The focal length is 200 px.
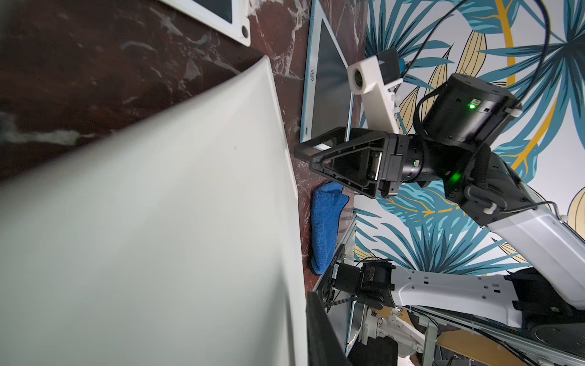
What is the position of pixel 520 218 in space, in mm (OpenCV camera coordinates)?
(279, 42, 250)

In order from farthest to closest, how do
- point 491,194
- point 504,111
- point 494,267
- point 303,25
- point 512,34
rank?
point 494,267, point 512,34, point 303,25, point 491,194, point 504,111

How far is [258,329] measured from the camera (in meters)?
0.139

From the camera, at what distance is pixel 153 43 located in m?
0.118

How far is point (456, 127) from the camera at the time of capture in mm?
232

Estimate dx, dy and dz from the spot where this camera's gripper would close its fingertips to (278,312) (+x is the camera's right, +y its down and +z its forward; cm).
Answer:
(-1.3, 6.1, 9.2)

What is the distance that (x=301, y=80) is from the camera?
0.283 m

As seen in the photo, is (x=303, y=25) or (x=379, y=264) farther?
(x=379, y=264)

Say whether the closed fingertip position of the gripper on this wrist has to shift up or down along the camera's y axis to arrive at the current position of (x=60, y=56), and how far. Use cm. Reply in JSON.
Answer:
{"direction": "up", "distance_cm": 10.1}

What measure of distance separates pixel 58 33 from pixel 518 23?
2.804ft

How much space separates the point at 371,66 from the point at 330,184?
23.7 cm

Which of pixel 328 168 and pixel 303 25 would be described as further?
pixel 303 25

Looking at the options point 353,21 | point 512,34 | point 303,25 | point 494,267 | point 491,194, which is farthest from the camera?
point 494,267

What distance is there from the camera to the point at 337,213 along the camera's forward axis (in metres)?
0.442

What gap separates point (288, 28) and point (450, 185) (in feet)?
0.894

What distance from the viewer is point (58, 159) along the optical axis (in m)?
0.090

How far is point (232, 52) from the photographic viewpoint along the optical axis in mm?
170

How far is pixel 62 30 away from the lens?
0.285ft

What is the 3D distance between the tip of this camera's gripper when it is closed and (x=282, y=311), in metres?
0.124

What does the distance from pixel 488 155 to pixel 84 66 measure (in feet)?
1.166

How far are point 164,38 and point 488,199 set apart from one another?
341 mm

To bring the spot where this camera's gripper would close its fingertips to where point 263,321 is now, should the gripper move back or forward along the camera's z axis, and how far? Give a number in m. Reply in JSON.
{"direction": "forward", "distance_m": 0.051}

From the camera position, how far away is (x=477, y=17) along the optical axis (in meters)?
0.544

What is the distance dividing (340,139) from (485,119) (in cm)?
15.7

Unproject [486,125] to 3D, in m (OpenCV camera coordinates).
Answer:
(0.217, -0.059, 0.228)

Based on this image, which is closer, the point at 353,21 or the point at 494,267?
the point at 353,21

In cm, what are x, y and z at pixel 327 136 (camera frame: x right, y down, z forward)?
(4.9, -5.8, 27.8)
